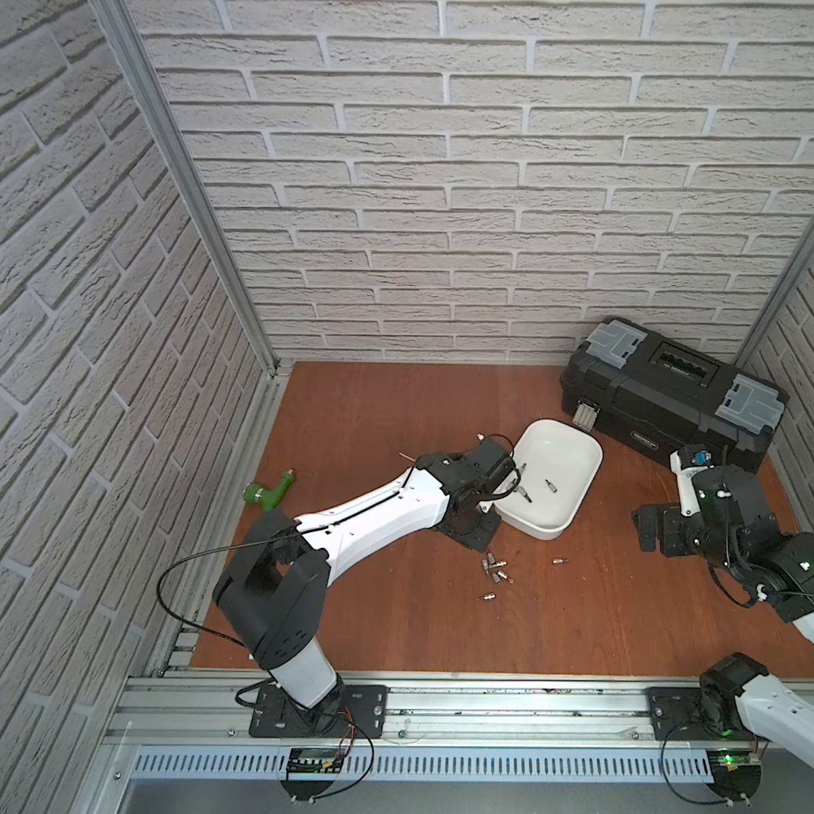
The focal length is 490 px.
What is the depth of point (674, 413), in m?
0.923
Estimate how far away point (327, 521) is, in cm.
49.2
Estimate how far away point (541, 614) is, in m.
0.856
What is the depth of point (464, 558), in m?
0.913
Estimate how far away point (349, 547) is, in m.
0.486
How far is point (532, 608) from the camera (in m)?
0.861
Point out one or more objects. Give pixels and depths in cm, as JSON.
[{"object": "green toy drill", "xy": [273, 500], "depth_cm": 97.2}, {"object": "aluminium mounting rail", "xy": [421, 711], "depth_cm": 76.6}, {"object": "black plastic toolbox", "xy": [731, 418], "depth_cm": 90.1}]
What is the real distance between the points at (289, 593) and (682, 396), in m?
0.767
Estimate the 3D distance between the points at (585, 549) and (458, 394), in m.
0.461
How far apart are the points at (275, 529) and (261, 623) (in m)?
0.085
